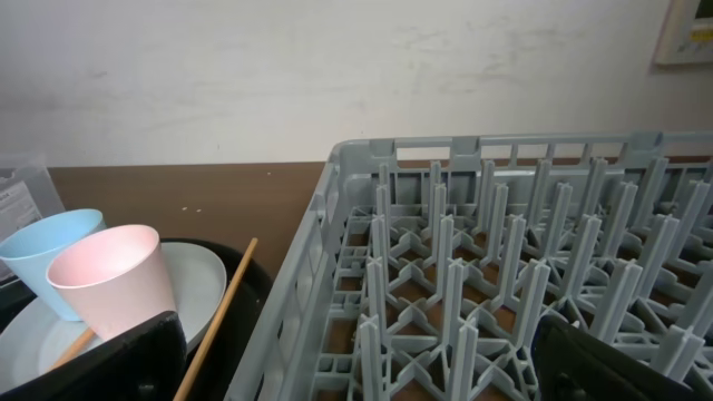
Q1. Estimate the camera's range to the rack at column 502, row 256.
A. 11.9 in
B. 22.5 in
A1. A. 11.9 in

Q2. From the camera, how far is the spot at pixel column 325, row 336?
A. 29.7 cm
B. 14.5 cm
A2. A. 29.7 cm

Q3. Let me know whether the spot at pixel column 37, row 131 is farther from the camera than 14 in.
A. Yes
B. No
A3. A. Yes

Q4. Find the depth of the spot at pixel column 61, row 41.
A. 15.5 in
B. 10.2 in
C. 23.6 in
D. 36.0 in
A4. C. 23.6 in

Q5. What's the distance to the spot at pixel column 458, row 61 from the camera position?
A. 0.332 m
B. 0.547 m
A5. B. 0.547 m

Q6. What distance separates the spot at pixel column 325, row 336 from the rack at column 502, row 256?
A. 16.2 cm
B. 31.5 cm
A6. A. 16.2 cm

